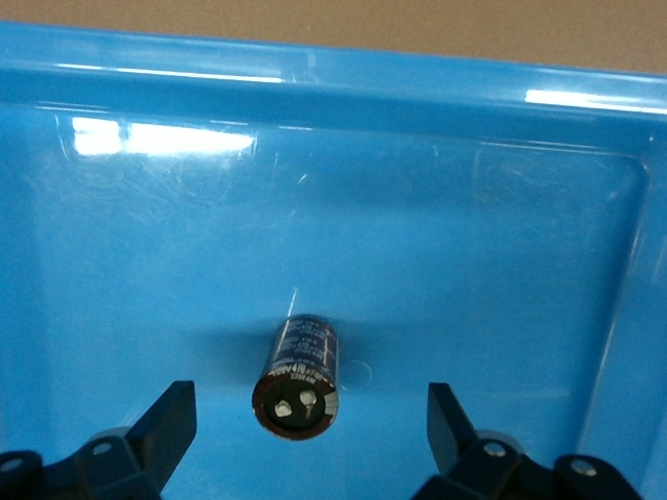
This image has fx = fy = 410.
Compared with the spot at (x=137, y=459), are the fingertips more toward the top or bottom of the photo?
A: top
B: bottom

A: top

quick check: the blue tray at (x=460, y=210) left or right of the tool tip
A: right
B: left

A: right

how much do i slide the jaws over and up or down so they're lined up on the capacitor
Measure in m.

0.004 meters to the left, then 0.016 meters up.

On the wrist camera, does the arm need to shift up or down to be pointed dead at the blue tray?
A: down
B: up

B: up

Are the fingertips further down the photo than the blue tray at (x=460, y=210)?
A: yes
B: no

A: yes

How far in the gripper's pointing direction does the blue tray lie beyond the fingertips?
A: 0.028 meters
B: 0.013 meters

B: 0.013 meters

